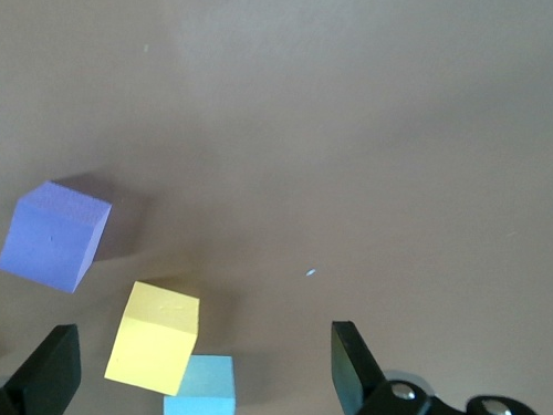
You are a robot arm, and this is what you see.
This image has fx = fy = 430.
Q: Which horizontal direction in the camera image points from the purple block seen at (53, 235) toward the yellow block seen at (154, 339): left or right?
A: right
Q: Wiping the photo from its left edge toward its right edge, which gets reached sooner, the yellow block seen at (154, 339) or the purple block seen at (53, 235)?
A: the purple block
Q: Sorting the purple block seen at (53, 235) and the yellow block seen at (154, 339) by pixel row counted from the top, smallest first, which ends up first in the list: the purple block seen at (53, 235) or the yellow block seen at (154, 339)?
A: the purple block
